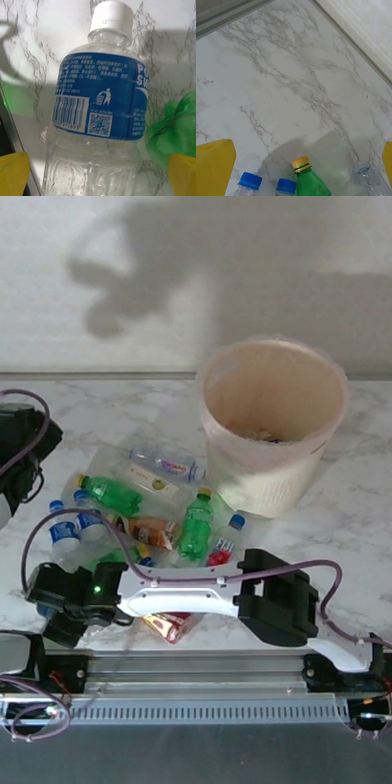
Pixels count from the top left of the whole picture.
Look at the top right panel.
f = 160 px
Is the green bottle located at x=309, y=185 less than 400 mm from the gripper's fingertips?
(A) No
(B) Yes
(B)
